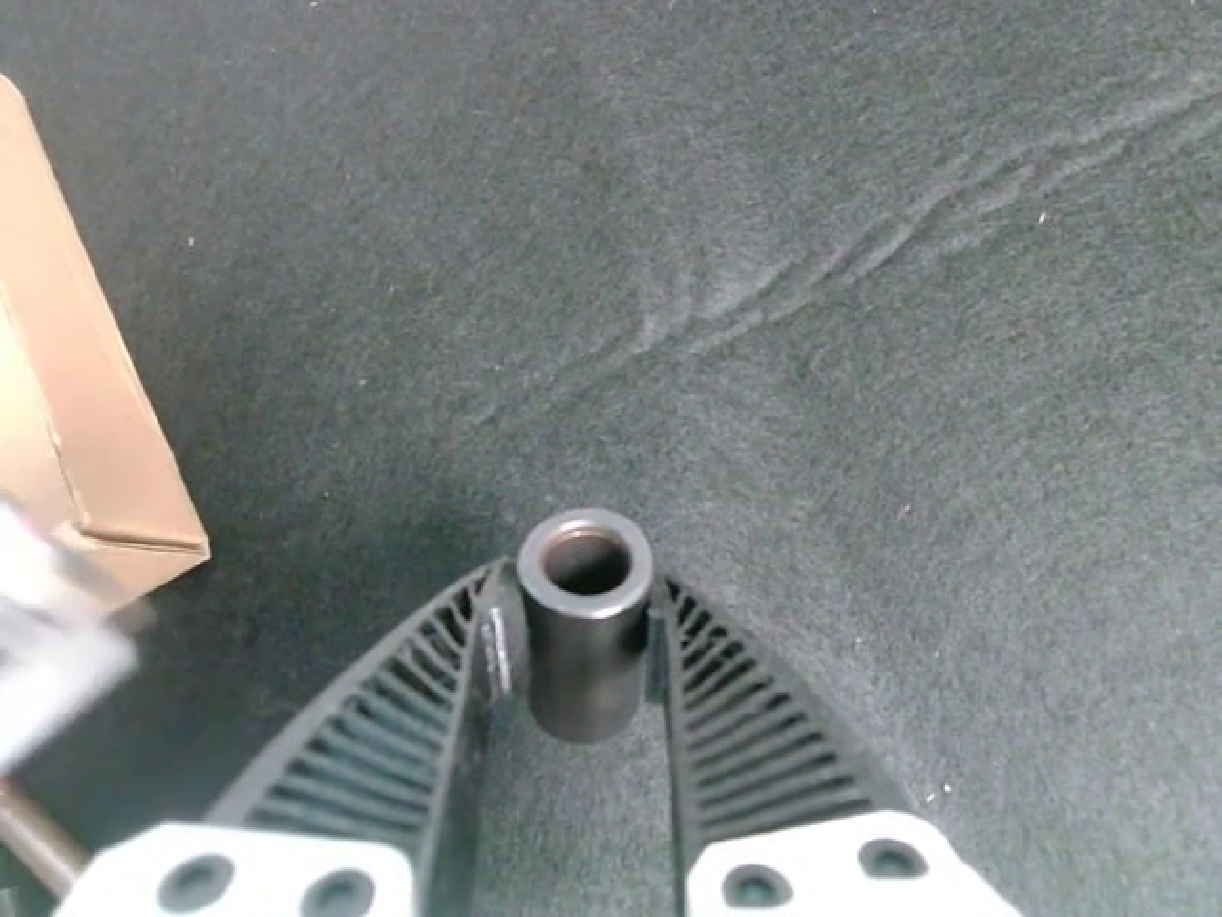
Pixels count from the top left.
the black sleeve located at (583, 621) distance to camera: 0.118 meters
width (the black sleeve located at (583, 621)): 0.017 meters
